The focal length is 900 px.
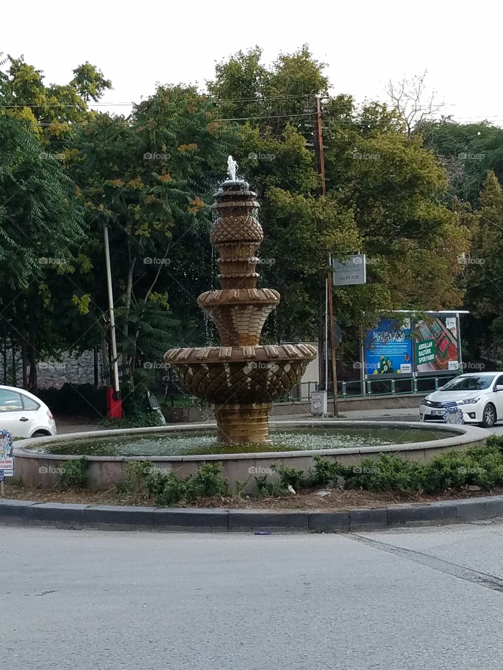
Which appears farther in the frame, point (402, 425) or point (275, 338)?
point (275, 338)

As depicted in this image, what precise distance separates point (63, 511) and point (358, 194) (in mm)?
21755

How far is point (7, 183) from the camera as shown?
2077 cm

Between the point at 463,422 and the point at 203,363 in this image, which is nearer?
the point at 203,363

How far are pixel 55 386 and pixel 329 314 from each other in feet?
61.9

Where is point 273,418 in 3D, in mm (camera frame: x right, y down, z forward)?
(667, 2563, 27562)

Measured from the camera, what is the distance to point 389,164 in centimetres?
2833

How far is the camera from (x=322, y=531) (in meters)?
9.20

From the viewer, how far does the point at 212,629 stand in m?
5.51

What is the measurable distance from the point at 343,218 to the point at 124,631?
22795mm

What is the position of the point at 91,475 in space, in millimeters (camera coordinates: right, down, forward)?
(-1908, 1676, 10750)

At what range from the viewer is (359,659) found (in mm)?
4938

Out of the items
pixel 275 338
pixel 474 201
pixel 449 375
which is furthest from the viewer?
pixel 474 201

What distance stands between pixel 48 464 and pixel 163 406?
17.0 meters

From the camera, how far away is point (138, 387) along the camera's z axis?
82.9 feet

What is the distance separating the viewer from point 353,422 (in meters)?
15.7

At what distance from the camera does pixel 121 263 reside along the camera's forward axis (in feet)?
87.5

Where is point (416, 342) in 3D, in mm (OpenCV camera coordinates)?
(6296, 270, 34344)

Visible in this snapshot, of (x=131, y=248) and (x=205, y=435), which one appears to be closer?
(x=205, y=435)

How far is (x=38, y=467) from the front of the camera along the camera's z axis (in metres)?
11.3

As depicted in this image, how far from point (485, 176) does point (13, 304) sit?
103ft

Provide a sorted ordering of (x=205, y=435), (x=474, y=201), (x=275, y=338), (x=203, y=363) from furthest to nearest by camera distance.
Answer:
(x=474, y=201), (x=275, y=338), (x=205, y=435), (x=203, y=363)

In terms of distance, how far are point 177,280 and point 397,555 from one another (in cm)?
2055
